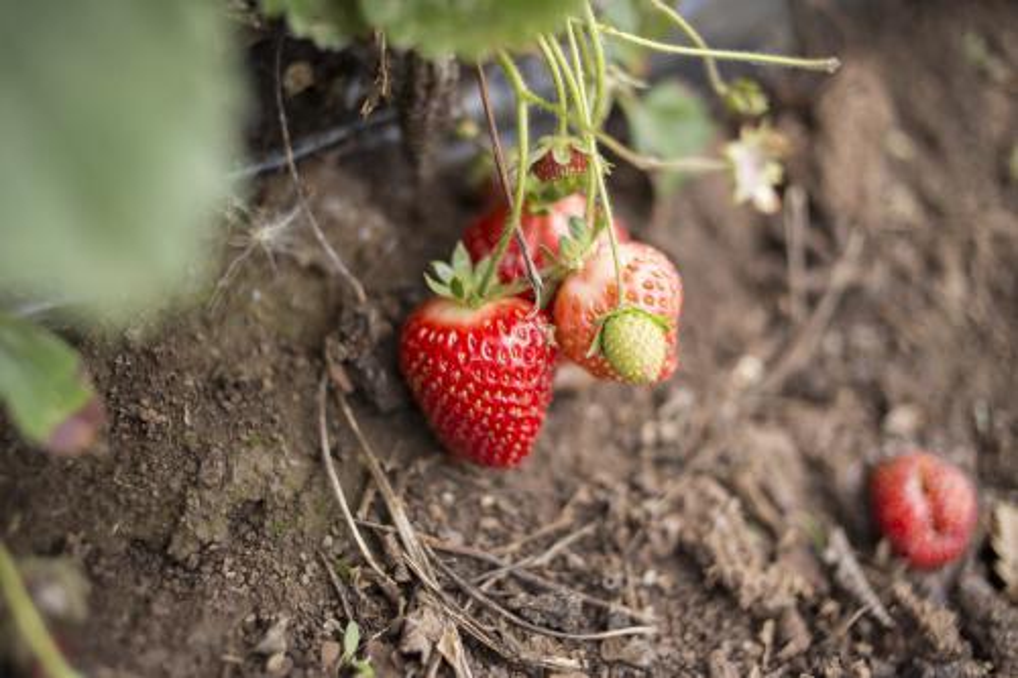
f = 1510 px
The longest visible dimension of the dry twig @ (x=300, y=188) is 64mm.
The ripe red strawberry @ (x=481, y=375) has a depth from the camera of 344mm.
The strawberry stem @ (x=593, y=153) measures 2mm across.
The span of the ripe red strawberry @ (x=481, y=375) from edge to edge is 33mm.
